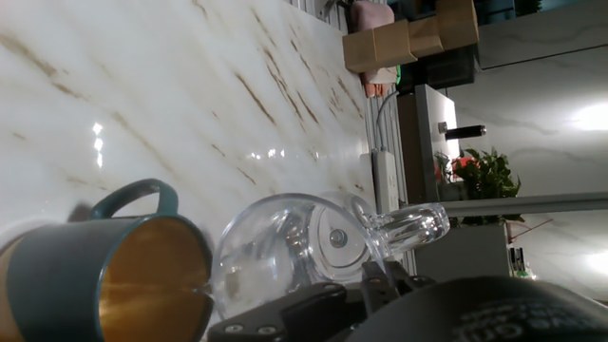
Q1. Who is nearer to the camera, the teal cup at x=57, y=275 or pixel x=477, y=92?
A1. The teal cup at x=57, y=275

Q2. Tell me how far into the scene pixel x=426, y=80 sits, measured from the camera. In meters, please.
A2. ~2.853 m

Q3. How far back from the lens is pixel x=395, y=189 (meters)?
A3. ~0.902 m

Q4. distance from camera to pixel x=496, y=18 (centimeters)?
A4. ~353.4 cm

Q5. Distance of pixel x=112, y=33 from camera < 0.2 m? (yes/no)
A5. No

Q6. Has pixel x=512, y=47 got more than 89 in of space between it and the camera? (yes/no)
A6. Yes

